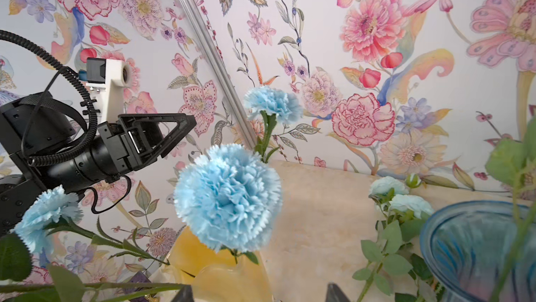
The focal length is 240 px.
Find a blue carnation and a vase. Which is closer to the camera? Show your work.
Blue carnation: at (227, 191), depth ≈ 17.2 cm
Vase: at (227, 280), depth ≈ 30.1 cm
Comparison: 17.2 < 30.1
Closer: blue carnation
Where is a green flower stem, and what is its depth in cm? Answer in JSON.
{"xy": [420, 300], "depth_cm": 34.3}
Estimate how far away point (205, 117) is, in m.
0.813
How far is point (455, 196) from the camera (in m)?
0.479
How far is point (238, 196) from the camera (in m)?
0.171
